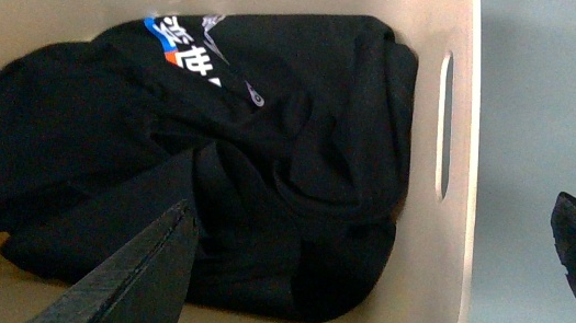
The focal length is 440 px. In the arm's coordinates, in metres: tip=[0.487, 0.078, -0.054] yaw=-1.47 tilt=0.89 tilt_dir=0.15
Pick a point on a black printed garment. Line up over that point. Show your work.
Black printed garment: at (251, 150)
Where the gripper would land: (354, 255)
Error right in the image ~ -0.082 m
Error up in the image ~ 0.079 m
Image right, in the arm's axes = (cos(yaw), sin(yaw)) = (cos(-1.47), sin(-1.47)) = (0.101, -0.995)
Image up, in the arm's axes = (-sin(yaw), cos(yaw)) = (0.995, 0.101)
Move = error right * image right + error up * image up = -0.082 * (0.101, -0.995) + 0.079 * (0.995, 0.101) = (0.070, 0.090) m
Target = tip + move = (0.487, 0.078) + (0.070, 0.090) = (0.557, 0.168) m
Distance to move = sqrt(0.070**2 + 0.090**2) = 0.114 m
Lined up before the move (within 0.02 m)? 0.114 >= 0.02, so no
